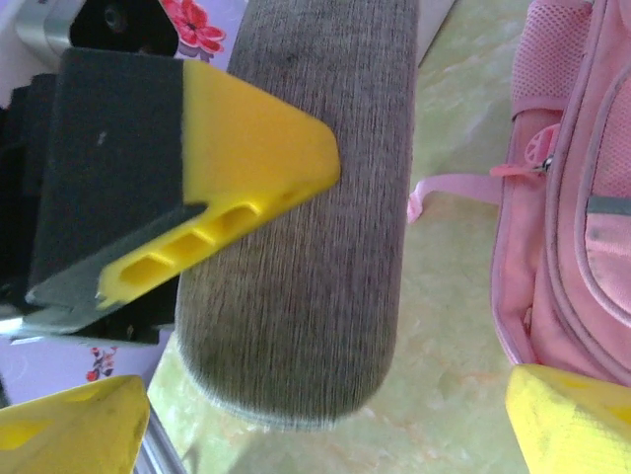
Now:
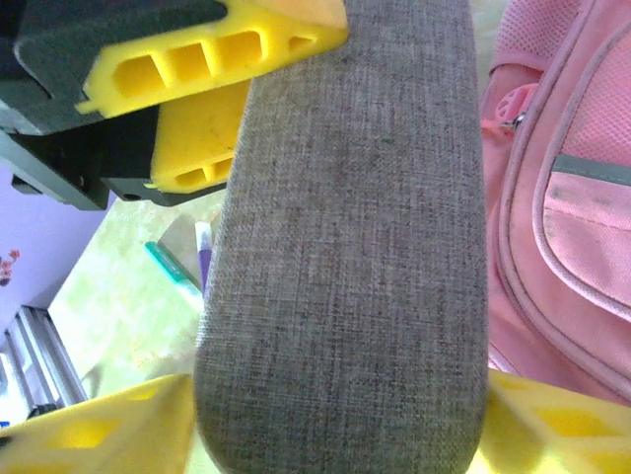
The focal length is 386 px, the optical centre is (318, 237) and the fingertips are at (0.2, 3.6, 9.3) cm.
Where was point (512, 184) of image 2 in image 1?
[553, 226]
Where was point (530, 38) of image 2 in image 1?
[544, 82]
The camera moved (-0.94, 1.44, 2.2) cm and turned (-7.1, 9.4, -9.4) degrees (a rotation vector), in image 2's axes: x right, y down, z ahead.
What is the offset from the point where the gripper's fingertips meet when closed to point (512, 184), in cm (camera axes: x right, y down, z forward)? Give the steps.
In image 1: (553, 226)
Lens distortion: small
With the camera's turn undone = (553, 226) rotated by (7.1, -9.4, 9.4) degrees = (477, 212)
Disparity in x = 477 − 512 = -35 px
Pixels from centre = 477 − 318 = 159 px
Depth = (focal length × move right − pixels from centre × move ahead) ÷ disparity = (386 × (-0.94) − 159 × 2.2) ÷ (-35) = (-362.84 − 349.8) ÷ (-35) = -712.64 ÷ (-35) = 20.4 cm
Right of the camera ≈ 10.4 cm
Down from the camera ≈ -2.9 cm
Offset = (right, down, depth) − fingertips = (10.4, -2.9, 20.4) − (0.2, 3.6, 9.3) = (10.2, -6.5, 11.1) cm
Between the fingers? no
